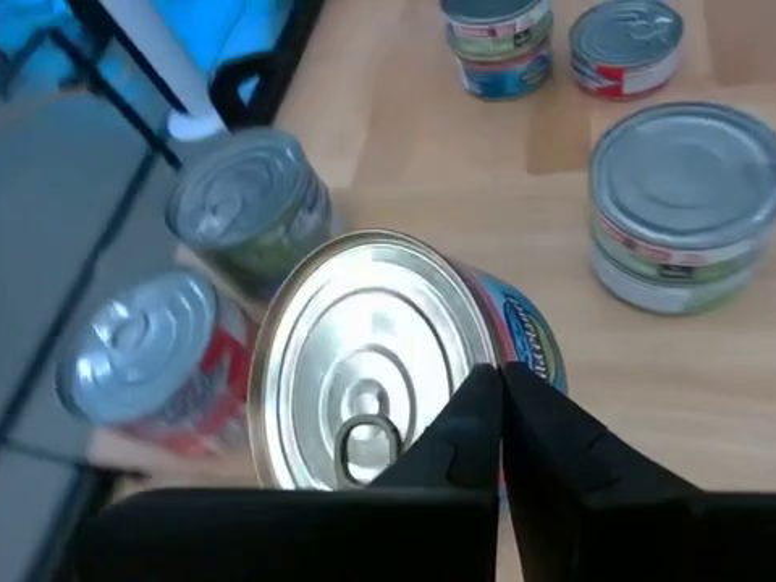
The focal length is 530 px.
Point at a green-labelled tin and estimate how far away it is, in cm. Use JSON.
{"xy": [249, 212], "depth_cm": 28.0}
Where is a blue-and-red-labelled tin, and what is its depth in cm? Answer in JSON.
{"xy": [498, 80], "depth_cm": 42.3}
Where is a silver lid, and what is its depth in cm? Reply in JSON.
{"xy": [692, 168], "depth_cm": 23.4}
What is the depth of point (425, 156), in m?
0.426
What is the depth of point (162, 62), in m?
1.860
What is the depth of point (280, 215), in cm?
27.4
